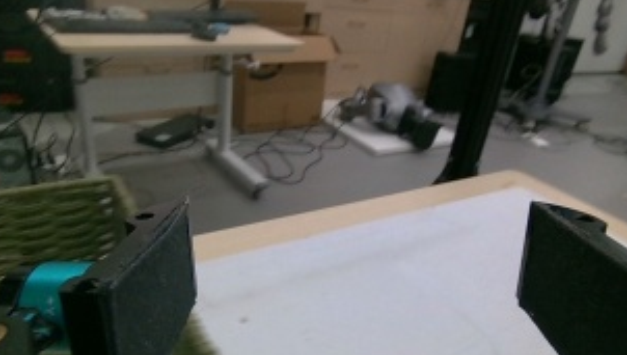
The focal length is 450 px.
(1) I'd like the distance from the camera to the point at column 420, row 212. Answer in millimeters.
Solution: 596
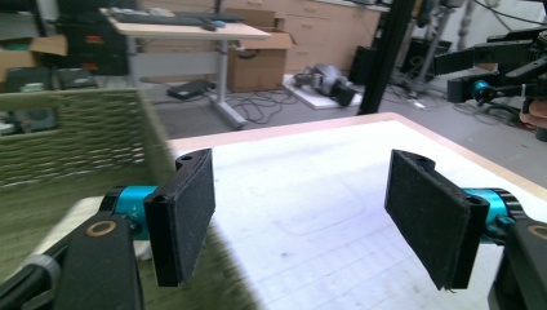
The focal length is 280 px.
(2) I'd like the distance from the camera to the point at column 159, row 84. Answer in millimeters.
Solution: 2466
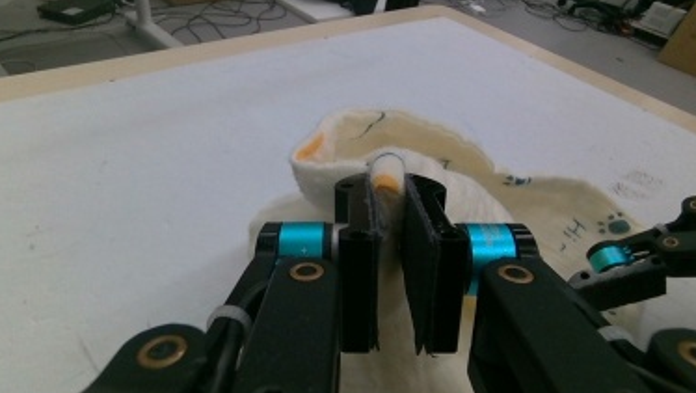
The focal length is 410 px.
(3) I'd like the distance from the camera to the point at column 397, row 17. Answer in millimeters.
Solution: 532
